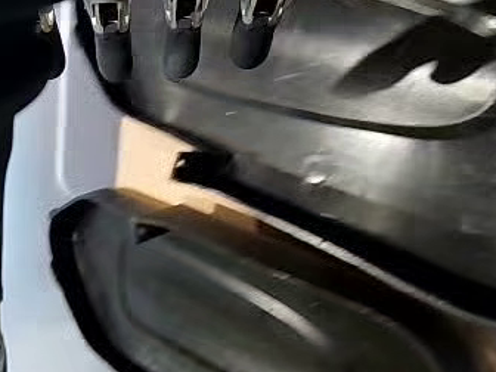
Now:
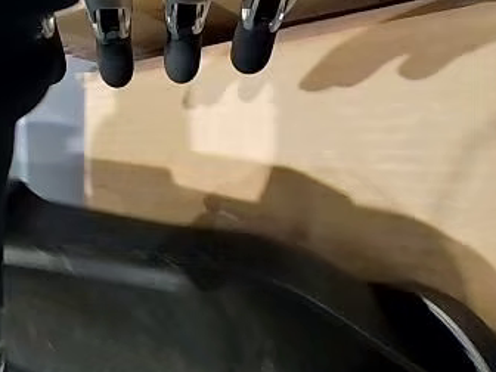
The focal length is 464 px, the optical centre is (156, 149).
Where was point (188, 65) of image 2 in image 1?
on the gripper
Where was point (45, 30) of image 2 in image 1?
on the gripper
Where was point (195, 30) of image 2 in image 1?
on the gripper
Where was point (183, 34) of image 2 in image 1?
on the gripper
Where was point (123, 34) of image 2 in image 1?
on the gripper
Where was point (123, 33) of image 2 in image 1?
on the gripper
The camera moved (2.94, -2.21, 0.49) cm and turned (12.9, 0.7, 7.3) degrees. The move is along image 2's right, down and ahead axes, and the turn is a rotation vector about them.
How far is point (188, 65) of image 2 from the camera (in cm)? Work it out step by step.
Match in image 1: it moves with the camera, so can't triangulate
Estimated depth ≈ 17.0 cm
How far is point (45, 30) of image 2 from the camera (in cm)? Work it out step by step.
Match in image 1: it moves with the camera, so can't triangulate
Estimated depth ≈ 6.5 cm
